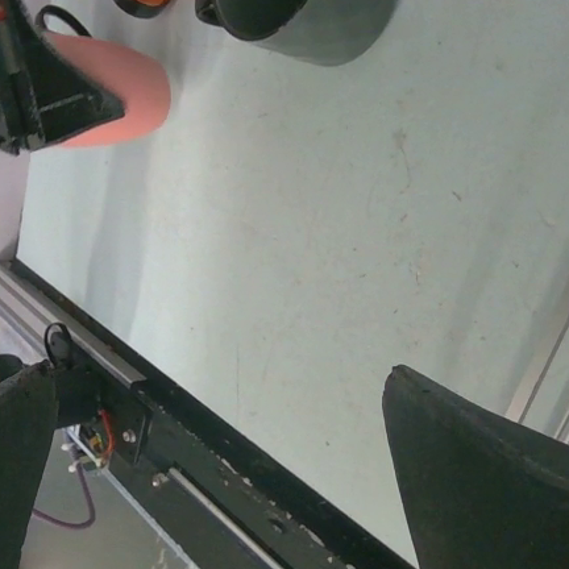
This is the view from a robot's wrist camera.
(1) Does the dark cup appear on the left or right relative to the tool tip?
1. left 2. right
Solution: 2.
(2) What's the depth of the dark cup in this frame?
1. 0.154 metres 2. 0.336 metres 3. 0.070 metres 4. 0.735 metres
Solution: 2.
